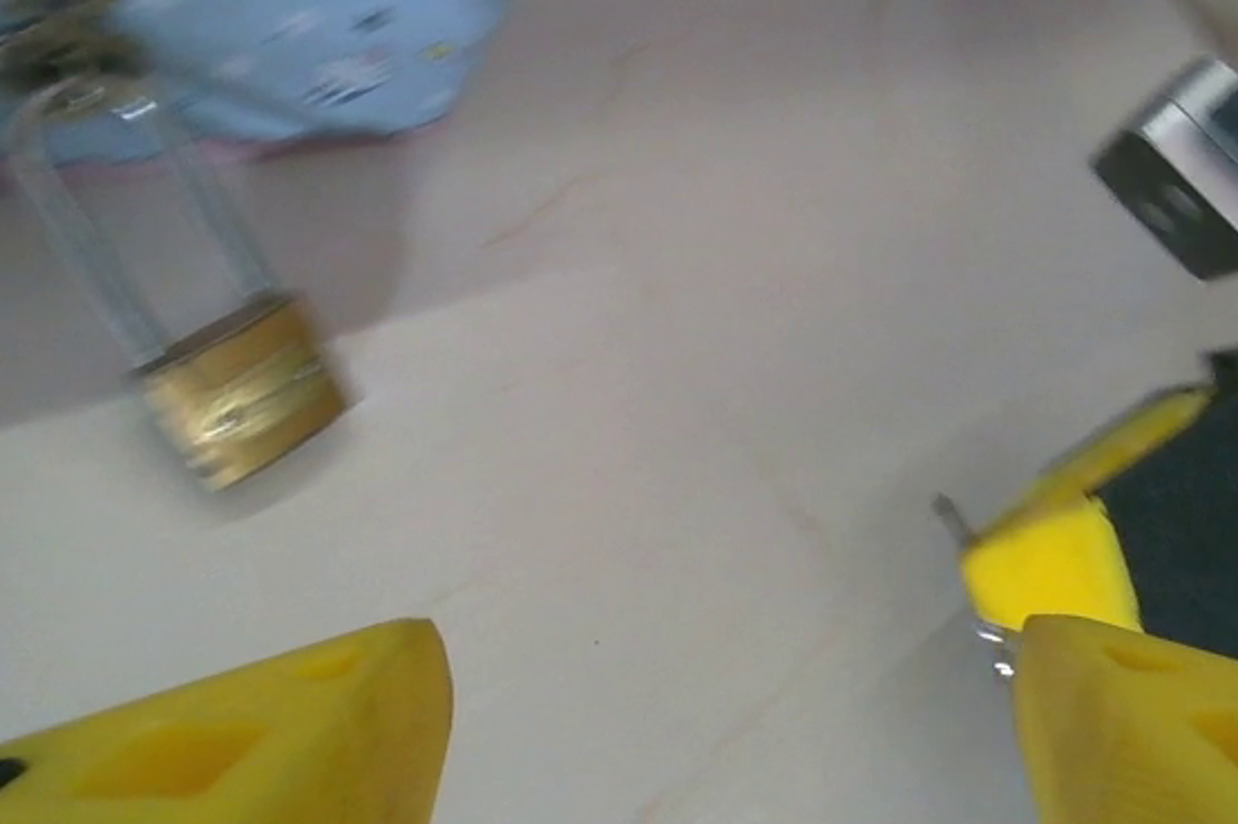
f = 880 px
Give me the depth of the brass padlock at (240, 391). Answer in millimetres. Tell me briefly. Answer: The brass padlock at (240, 391) sits 158 millimetres from the camera.
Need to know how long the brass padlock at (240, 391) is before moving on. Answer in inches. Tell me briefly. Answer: Tip to tip, the brass padlock at (240, 391) measures about 2.8 inches.
